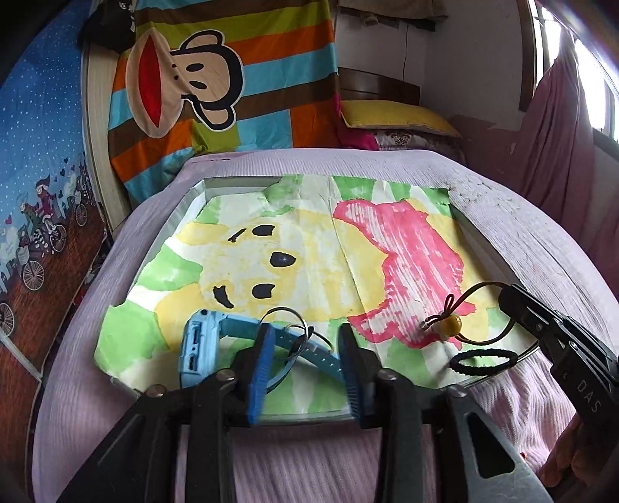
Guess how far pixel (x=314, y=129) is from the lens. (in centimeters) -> 113.0 centimeters
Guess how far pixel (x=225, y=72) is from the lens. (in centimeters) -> 92.0 centimeters
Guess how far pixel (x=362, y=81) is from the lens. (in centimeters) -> 117.3 centimeters
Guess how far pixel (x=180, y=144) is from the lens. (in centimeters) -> 87.7 centimeters
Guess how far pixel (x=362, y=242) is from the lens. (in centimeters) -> 24.6 centimeters
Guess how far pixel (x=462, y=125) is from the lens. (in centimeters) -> 100.7 centimeters
